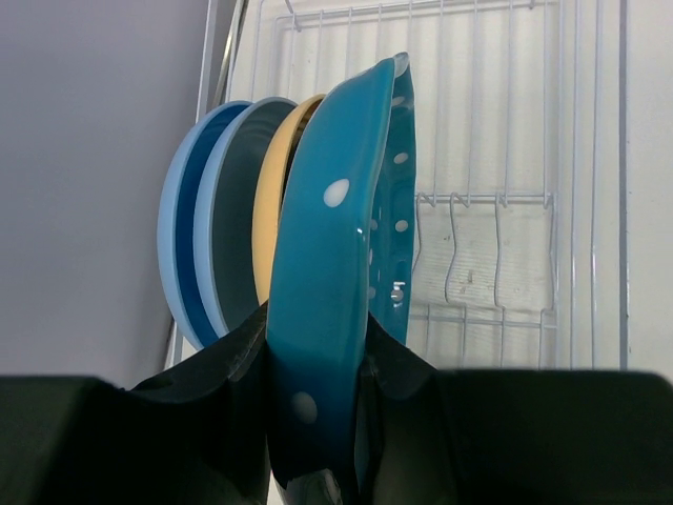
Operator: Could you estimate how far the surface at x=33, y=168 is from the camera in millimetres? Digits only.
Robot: 309
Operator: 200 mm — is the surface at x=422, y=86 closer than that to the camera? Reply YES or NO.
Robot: NO
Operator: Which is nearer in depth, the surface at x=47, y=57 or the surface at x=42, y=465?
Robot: surface at x=42, y=465
